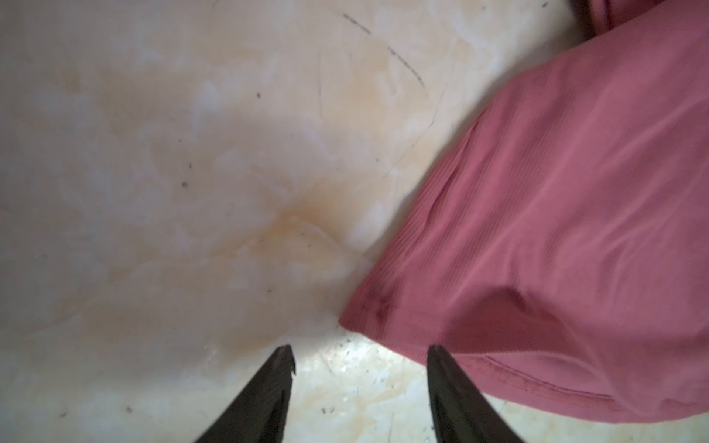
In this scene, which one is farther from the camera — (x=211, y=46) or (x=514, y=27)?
(x=514, y=27)

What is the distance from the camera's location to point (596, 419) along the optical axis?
0.528 feet

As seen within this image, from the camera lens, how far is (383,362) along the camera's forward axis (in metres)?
0.127

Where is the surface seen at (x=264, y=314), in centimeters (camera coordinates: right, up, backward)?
(-4.2, -4.0, -11.1)

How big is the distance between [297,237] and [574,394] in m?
0.187

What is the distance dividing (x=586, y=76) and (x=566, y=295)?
10.8 centimetres

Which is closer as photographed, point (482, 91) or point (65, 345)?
point (65, 345)

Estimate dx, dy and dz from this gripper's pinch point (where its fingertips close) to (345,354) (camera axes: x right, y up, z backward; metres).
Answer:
(-0.006, -0.011, -0.027)

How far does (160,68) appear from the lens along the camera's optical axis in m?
0.096

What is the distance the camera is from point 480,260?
0.426ft

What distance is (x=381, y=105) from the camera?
0.118m

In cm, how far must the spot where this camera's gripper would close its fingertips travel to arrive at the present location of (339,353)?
2.9

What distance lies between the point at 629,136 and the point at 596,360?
11.9 cm

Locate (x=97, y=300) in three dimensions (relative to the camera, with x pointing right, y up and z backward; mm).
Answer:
(-100, -29, -95)

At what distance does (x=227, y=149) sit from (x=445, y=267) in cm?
11.4

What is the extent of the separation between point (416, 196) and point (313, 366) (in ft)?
0.298

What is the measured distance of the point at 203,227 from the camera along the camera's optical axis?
103 millimetres

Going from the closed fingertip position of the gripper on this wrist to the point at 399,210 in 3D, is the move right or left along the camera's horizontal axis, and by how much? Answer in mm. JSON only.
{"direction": "right", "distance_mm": 21}

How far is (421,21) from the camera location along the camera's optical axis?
121 millimetres

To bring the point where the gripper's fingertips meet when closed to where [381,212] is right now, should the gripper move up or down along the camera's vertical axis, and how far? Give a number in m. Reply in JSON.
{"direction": "up", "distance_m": 0.054}

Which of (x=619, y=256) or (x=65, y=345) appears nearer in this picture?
(x=65, y=345)

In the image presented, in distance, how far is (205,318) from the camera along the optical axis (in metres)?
0.105

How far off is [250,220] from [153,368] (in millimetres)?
68

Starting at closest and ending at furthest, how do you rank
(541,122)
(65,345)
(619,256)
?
(65,345) → (541,122) → (619,256)

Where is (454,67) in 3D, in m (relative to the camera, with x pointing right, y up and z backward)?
(0.048, 0.072, -0.126)

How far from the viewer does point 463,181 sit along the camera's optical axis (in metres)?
0.125

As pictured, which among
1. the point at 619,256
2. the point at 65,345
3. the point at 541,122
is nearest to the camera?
the point at 65,345
